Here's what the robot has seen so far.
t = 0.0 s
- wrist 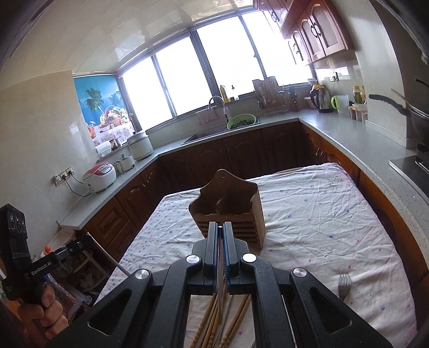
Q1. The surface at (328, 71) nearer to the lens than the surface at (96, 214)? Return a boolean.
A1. False

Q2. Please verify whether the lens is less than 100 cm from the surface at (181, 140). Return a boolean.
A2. False

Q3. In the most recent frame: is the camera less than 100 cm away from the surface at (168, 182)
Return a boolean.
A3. False

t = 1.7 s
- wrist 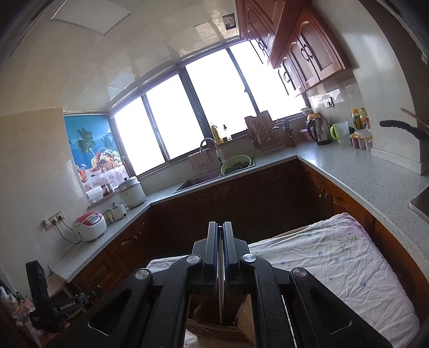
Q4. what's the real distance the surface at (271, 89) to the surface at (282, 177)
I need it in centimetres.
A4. It comes to 119.2 cm.

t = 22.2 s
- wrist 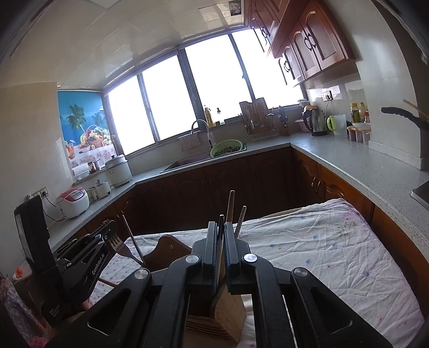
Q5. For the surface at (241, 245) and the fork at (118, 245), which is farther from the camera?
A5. The fork at (118, 245) is the more distant one.

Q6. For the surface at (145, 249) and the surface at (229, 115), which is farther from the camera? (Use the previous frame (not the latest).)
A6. Probably the surface at (229, 115).

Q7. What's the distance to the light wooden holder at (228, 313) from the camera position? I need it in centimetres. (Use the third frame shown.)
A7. 15.0 cm or so.

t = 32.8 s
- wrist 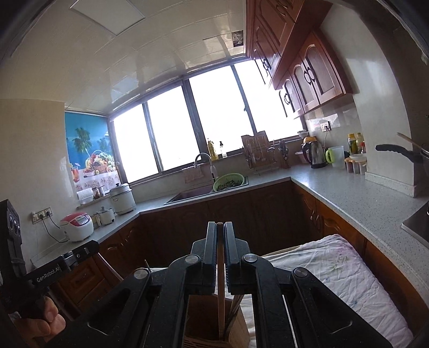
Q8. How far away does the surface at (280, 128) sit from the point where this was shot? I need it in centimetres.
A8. Close to 184.2 cm.

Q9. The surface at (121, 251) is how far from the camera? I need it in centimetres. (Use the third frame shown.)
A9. About 19.6 cm from the camera.

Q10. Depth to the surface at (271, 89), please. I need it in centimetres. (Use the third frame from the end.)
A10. Somewhere near 169.0 cm.

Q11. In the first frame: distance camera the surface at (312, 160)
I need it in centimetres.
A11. Its depth is about 110.2 cm.

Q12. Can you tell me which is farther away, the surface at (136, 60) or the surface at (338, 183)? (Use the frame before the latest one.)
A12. The surface at (136, 60).

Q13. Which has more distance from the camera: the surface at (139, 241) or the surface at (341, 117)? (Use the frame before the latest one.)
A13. The surface at (341, 117).

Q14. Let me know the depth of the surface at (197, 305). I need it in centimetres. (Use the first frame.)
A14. I'd estimate 27.1 cm.

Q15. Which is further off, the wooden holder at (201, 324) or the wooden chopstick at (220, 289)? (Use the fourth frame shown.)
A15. The wooden holder is further.

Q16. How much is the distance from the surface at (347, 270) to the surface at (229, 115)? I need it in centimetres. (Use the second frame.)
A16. Somewhere around 194.1 cm.

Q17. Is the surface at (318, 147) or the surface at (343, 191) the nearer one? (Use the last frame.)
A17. The surface at (343, 191) is closest.

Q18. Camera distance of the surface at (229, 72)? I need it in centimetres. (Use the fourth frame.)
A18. Looks like 180.7 cm.

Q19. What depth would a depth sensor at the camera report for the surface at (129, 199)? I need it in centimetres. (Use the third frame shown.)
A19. Estimated at 135.6 cm.

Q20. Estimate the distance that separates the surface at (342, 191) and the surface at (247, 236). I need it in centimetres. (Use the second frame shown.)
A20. That's roughly 105.9 cm.

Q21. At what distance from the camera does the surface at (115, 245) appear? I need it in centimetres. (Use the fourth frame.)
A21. It's 108.2 cm away.

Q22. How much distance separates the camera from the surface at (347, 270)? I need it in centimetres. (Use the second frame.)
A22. Maybe 25.3 cm.

